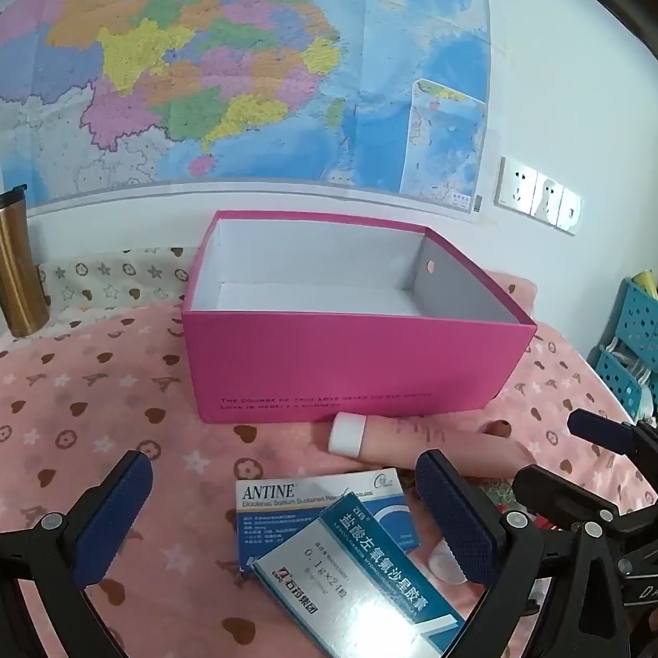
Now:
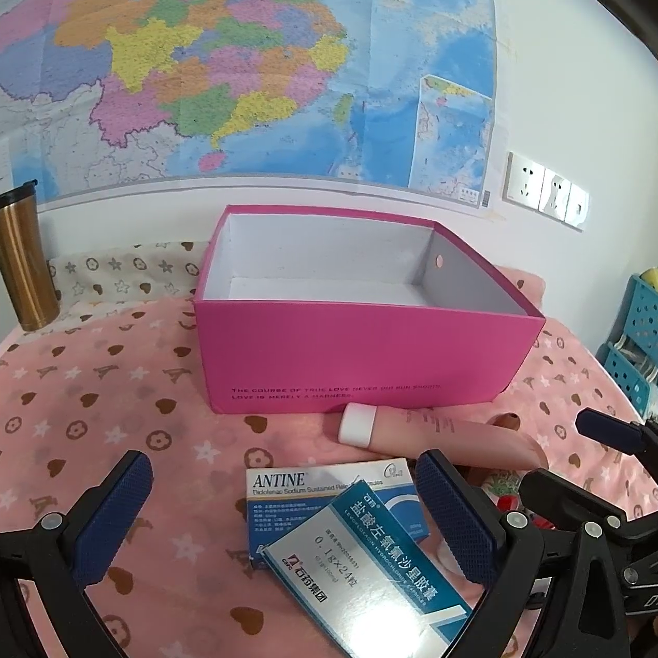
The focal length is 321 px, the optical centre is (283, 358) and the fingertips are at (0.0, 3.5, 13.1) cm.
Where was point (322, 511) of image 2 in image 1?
[311, 524]
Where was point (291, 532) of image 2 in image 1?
[281, 544]
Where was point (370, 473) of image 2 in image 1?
[359, 484]
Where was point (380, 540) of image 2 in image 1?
[369, 552]
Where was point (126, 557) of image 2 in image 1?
[118, 568]
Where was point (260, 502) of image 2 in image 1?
[250, 514]
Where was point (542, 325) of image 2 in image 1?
[534, 332]
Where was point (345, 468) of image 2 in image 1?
[335, 479]
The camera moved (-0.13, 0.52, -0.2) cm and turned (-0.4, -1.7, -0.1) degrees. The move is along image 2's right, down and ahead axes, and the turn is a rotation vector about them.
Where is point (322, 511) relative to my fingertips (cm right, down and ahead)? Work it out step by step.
Same point in image 1: (311, 524)
Lens distortion: too large to triangulate
Depth by eye ≈ 14.9 cm
Right of the camera ≈ 2.0 cm
Down from the camera ≈ 7.8 cm
Offset = (right, down, depth) − fingertips = (2.0, 7.8, 14.9) − (0.0, 3.5, 13.1) = (2.0, 4.3, 1.8) cm
Between the fingers? no
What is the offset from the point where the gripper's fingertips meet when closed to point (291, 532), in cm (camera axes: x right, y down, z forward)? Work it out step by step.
Same point in image 1: (281, 544)
Lens distortion: too large to triangulate
Depth by eye ≈ 14.3 cm
Right of the camera ≈ 0.4 cm
Down from the camera ≈ 8.7 cm
Offset = (right, down, depth) − fingertips = (0.4, 8.7, 14.3) − (0.0, 3.5, 13.1) = (0.4, 5.2, 1.2) cm
Between the fingers? no
